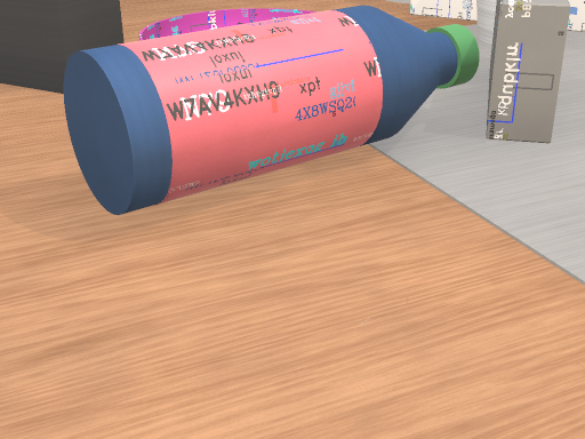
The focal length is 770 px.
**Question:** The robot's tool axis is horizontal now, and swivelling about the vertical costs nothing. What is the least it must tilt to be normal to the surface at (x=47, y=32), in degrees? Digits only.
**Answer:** 0

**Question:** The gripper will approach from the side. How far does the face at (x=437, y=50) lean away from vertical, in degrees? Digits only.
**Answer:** 29

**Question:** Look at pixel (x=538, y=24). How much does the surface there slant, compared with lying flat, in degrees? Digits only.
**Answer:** 90

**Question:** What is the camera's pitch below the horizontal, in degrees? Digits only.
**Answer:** 26

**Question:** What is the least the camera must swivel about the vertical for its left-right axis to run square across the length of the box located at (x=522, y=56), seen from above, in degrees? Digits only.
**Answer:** 14

